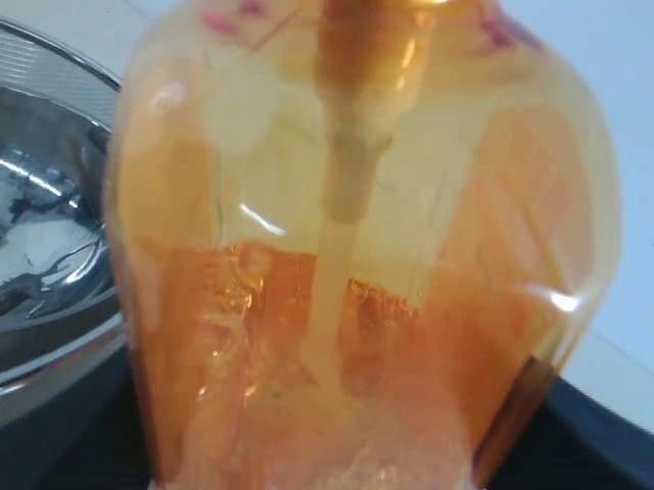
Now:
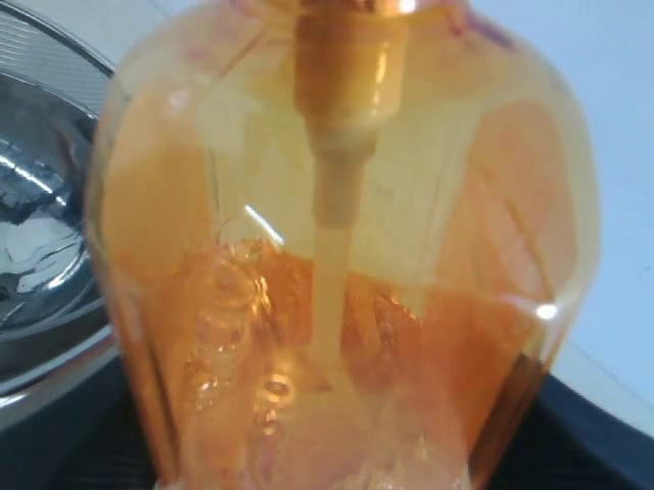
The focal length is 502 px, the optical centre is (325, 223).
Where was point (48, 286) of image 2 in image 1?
[66, 281]
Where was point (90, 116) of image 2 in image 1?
[100, 126]
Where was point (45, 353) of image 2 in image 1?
[67, 338]
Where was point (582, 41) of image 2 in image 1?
[570, 29]
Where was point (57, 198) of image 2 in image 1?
[70, 202]
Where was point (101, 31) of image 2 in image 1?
[104, 50]
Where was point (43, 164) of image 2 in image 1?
[56, 172]
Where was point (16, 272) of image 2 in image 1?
[36, 273]
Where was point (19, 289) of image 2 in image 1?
[40, 288]
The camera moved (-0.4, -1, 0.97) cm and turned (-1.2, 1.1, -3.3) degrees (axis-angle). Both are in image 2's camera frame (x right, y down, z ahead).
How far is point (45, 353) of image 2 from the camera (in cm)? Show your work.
In image 1: (67, 338)
Lens distortion: small
With the camera's turn undone = (67, 338) rotated by (1.2, -1.1, 3.3) degrees = (50, 313)
Parallax in y = 313 − 353 = -40 px
Pixels from centre = 313 − 223 = 90 px
Depth = (focal length × move down − pixels from centre × move ahead) ÷ parallax = (502 × (-1) − 90 × 0.97) ÷ (-40) = (-502 − 87.3) ÷ (-40) = -589.3 ÷ (-40) = 14.7 cm
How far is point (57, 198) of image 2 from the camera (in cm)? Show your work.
In image 1: (70, 202)
Lens distortion: small
With the camera's turn undone = (70, 202) rotated by (1.2, -1.1, 3.3) degrees = (59, 176)
Parallax in y = 176 − 198 = -22 px
Pixels from centre = 176 − 223 = -47 px
Depth = (focal length × move down − pixels from centre × move ahead) ÷ parallax = (502 × (-1) − (-47) × 0.97) ÷ (-22) = (-502 − (-45.59)) ÷ (-22) = -456.41 ÷ (-22) = 20.7 cm
